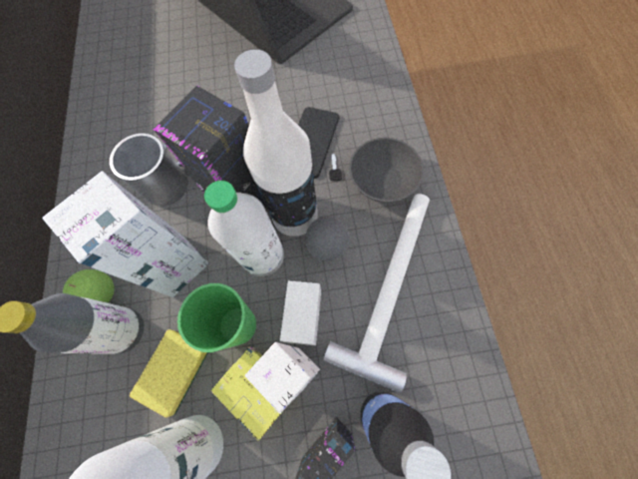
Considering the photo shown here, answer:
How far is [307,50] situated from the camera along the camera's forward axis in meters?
0.67

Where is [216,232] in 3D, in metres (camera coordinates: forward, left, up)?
(0.371, 0.115, 0.008)

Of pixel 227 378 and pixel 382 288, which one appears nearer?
pixel 227 378

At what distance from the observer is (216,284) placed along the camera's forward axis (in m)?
0.40

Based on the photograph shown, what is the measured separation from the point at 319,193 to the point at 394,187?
4.98 inches

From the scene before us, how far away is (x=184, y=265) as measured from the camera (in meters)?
0.48

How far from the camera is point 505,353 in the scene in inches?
49.38

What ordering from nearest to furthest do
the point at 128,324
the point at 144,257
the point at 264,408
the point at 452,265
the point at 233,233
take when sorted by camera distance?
the point at 233,233
the point at 144,257
the point at 264,408
the point at 128,324
the point at 452,265

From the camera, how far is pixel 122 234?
34.2 centimetres

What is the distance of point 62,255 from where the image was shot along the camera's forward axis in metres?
0.54

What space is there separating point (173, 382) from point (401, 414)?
12.14 inches

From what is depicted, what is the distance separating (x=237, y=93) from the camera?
0.64 meters

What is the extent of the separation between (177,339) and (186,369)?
43 mm

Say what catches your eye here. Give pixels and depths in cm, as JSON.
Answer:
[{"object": "bottle", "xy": [73, 324], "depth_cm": 36.8}, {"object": "mug", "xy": [142, 161], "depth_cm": 55.4}, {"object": "box", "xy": [327, 453], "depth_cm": 35.4}]

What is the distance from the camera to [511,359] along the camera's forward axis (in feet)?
4.09

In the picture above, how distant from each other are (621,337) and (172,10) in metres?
1.80

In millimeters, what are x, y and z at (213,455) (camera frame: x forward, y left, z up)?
(406, 130, -266)

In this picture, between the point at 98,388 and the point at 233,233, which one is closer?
the point at 233,233
